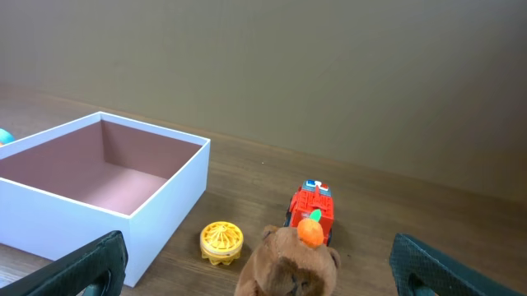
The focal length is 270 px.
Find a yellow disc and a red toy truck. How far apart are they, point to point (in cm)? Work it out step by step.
Yellow disc: pixel (221, 241), depth ≈ 31.2 cm
Red toy truck: pixel (313, 206), depth ≈ 33.0 cm
Gap across the image ≈ 11.7 cm
Depth gap = 33.0 − 31.2 = 1.8 cm
Total distance = √(gap across the image² + depth gap²) = √(11.7² + 1.8²) = 11.8 cm
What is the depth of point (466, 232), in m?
0.458
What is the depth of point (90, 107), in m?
0.656
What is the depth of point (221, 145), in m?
0.595
